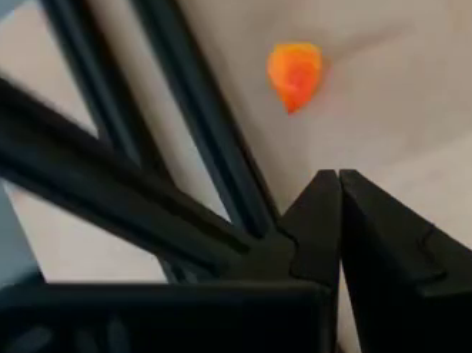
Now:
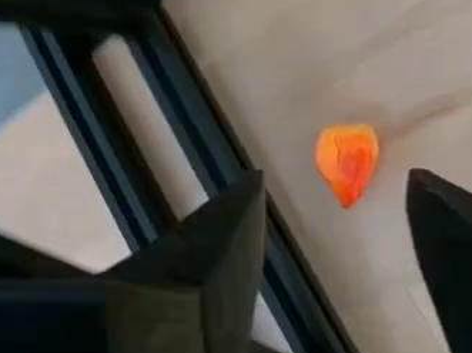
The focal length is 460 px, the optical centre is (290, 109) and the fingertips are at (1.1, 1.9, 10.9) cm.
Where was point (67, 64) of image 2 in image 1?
out of view
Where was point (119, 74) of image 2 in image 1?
out of view
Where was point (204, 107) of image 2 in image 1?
[176, 20]
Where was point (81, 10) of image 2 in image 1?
out of view
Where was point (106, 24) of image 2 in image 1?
out of view
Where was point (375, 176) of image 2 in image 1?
[317, 90]
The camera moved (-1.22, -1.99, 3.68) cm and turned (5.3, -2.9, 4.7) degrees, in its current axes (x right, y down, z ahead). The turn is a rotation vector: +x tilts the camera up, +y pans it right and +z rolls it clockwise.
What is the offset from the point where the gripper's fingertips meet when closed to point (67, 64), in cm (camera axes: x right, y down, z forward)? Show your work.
Match in image 1: out of view, so can't triangulate
Depth by eye ≈ 24.3 cm
Right of the camera = (x − centre x) × depth ÷ focal length = (67 − 290) × 24.3 ÷ 460 = -11.8 cm
Down from the camera = (y − centre y) × depth ÷ focal length = (64 − 109) × 24.3 ÷ 460 = -2.4 cm
From the fingertips = (right, down, depth) − fingertips = (-11.8, -2.4, 24.3) − (1.1, 1.9, 10.9) = (-12.9, -4.3, 13.4) cm
Between the fingers? no
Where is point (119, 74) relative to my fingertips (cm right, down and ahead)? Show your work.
Match in image 1: out of view, so can't triangulate
Depth by eye ≈ 25.5 cm
Right of the camera = (x − centre x) × depth ÷ focal length = (119 − 290) × 25.5 ÷ 460 = -9.5 cm
Down from the camera = (y − centre y) × depth ÷ focal length = (74 − 109) × 25.5 ÷ 460 = -1.9 cm
From the fingertips = (right, down, depth) − fingertips = (-9.5, -1.9, 25.5) − (1.1, 1.9, 10.9) = (-10.6, -3.8, 14.6) cm
Between the fingers? no
